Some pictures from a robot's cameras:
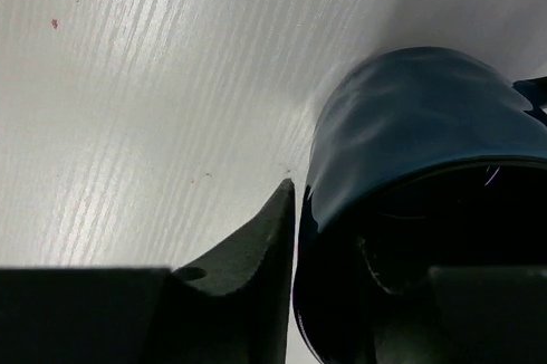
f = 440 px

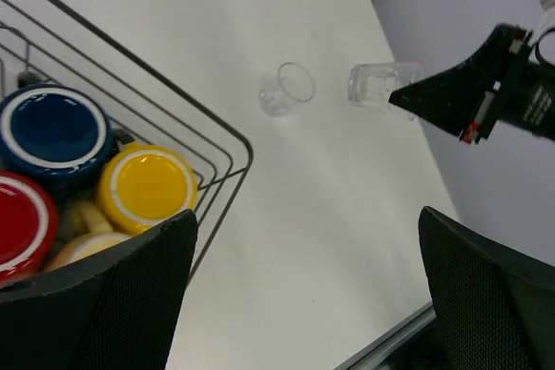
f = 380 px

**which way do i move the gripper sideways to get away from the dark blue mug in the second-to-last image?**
left

